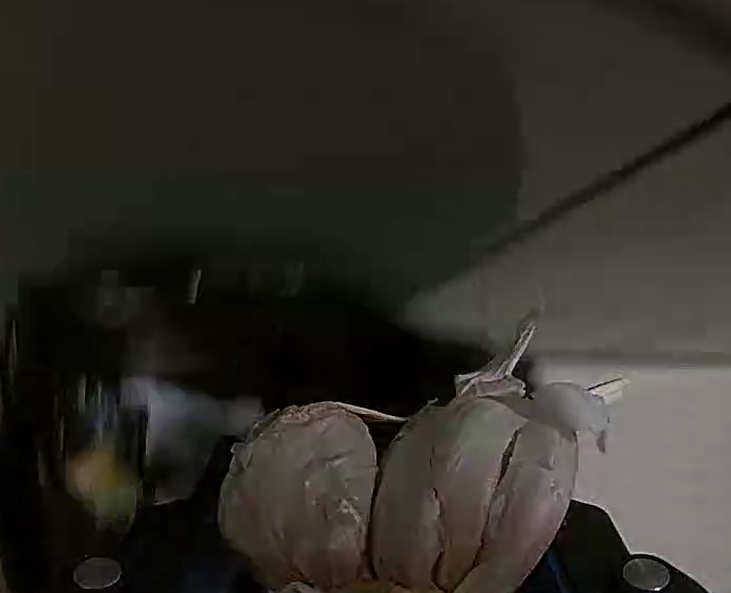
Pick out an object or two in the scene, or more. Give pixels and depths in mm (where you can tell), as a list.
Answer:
- dark round bin (78,372)
- pale garlic bulb (403,508): 85 mm

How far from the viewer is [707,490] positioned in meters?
1.071

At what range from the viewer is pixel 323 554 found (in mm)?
85

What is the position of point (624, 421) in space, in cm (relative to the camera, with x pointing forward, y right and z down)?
(102.7, 44.2, 21.4)

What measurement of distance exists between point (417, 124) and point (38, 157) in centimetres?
17.2

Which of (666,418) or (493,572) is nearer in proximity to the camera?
(493,572)

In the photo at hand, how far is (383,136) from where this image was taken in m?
0.270

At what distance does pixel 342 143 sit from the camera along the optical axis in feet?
0.898

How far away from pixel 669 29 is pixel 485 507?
17.8 cm

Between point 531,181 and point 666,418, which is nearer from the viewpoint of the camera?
point 531,181

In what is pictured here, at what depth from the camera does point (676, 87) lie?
0.223m

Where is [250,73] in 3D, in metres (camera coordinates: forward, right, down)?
(0.215, -0.041, -0.078)

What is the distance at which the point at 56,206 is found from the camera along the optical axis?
12.71 inches

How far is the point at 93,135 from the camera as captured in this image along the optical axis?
0.250 metres

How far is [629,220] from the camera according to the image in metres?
0.389

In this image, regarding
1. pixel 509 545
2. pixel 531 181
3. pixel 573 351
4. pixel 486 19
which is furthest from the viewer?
pixel 573 351

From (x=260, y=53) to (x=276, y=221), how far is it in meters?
0.162

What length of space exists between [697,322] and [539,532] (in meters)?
0.797
